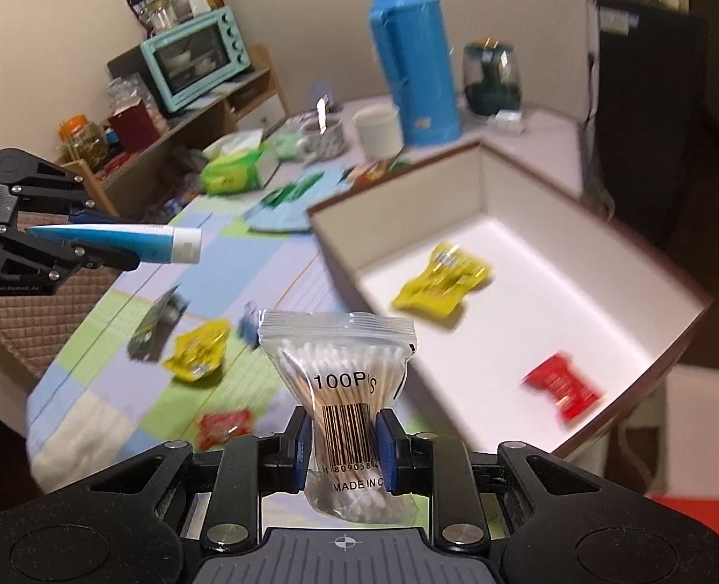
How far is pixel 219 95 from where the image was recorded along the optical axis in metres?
1.249

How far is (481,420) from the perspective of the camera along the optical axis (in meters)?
0.349

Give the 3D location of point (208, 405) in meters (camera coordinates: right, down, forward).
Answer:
(-0.172, 0.128, 0.423)

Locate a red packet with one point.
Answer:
[225,426]

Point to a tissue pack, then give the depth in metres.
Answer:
(233, 171), 0.727 metres

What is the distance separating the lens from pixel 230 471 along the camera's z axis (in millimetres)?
75

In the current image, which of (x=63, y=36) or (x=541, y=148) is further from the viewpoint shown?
(x=63, y=36)

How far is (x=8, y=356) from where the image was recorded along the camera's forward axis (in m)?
0.945

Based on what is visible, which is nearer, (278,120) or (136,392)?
(136,392)

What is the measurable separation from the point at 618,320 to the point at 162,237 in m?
0.441

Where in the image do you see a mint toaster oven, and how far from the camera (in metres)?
[195,58], 1.233 metres

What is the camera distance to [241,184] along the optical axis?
0.739m

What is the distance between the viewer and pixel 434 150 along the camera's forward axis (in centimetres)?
71.4

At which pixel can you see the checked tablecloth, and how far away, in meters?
[93,337], 0.559 meters

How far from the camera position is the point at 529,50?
3.314 feet

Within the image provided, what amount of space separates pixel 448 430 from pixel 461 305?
206 mm

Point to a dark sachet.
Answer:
(158, 321)

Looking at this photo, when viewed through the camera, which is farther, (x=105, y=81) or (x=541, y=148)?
(x=105, y=81)

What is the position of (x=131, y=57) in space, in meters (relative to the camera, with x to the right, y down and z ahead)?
(-0.769, -0.831, 1.046)

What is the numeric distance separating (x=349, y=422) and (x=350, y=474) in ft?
0.060

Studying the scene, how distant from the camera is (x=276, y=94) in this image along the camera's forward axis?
150.7 centimetres

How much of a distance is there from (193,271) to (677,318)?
0.649 m
